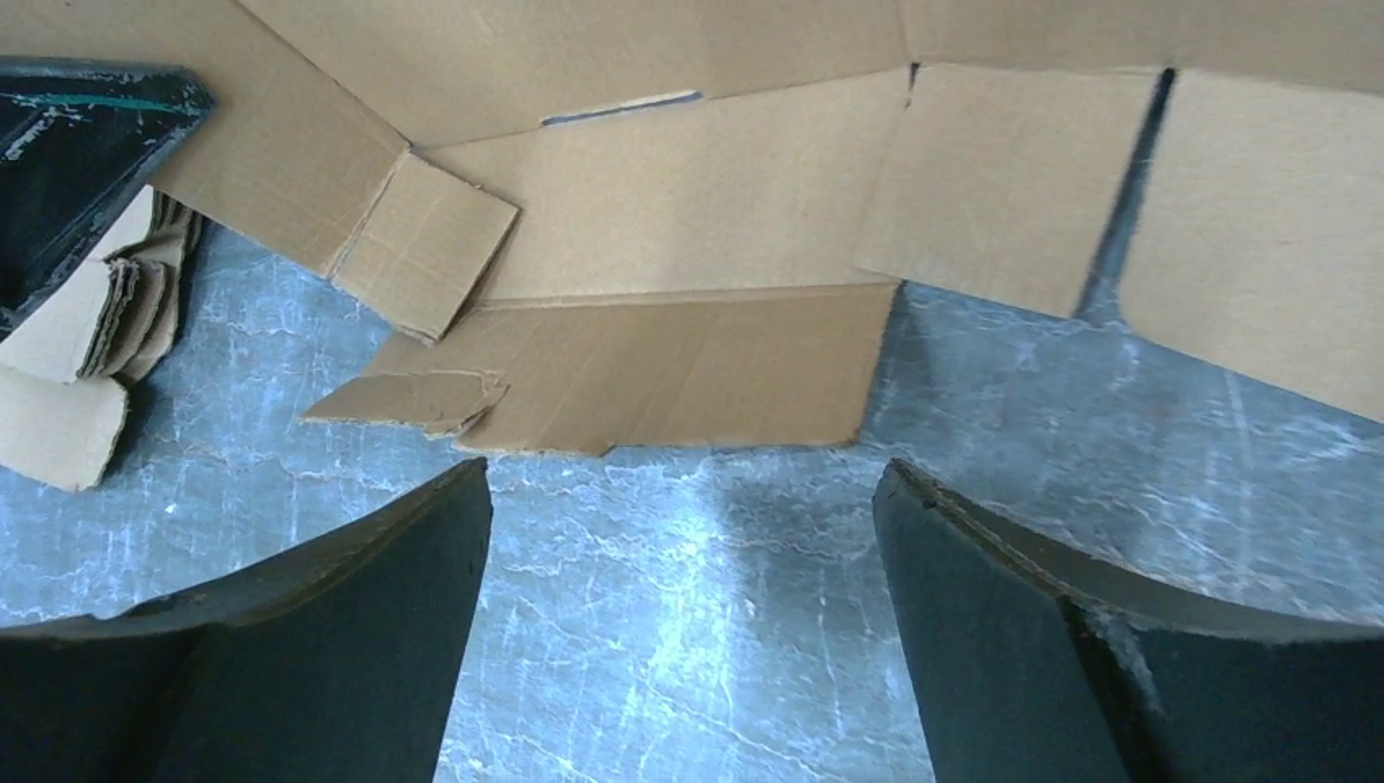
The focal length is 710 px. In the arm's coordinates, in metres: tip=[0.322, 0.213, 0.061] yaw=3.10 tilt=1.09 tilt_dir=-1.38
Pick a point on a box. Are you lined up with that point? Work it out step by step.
Box: pixel (746, 170)
Where the gripper would land, going straight down: (757, 480)
Error right in the image ≈ -0.001 m
Error up in the image ≈ 0.090 m
Image right, in the arm's axes = (cos(yaw), sin(yaw)) = (cos(3.10), sin(3.10)) = (-0.999, 0.042)
Image up, in the arm's axes = (-sin(yaw), cos(yaw)) = (-0.042, -0.999)
Move = error right × image right + error up × image up = -0.001 × (-0.999, 0.042) + 0.090 × (-0.042, -0.999) = (-0.003, -0.090) m
New position = tip + move = (0.322, 0.213) + (-0.003, -0.090) = (0.319, 0.123) m
Length of the move = √((-0.003)² + (-0.090)²) = 0.090 m
Lined up (within 0.02 m)? 0.090 ≥ 0.02, so no
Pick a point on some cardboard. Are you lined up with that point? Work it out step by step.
Cardboard: pixel (1252, 289)
Where the gripper would land, going straight down: (757, 480)
Error right in the image ≈ 0.115 m
Error up in the image ≈ 0.040 m
Image right, in the arm's axes = (cos(yaw), sin(yaw)) = (cos(3.10), sin(3.10)) = (-0.999, 0.042)
Image up, in the arm's axes = (-sin(yaw), cos(yaw)) = (-0.042, -0.999)
Move = error right × image right + error up × image up = 0.115 × (-0.999, 0.042) + 0.040 × (-0.042, -0.999) = (-0.117, -0.035) m
New position = tip + move = (0.322, 0.213) + (-0.117, -0.035) = (0.205, 0.178) m
Length of the move = √((-0.117)² + (-0.035)²) = 0.122 m
Lined up (within 0.02 m)? 0.122 ≥ 0.02, so no
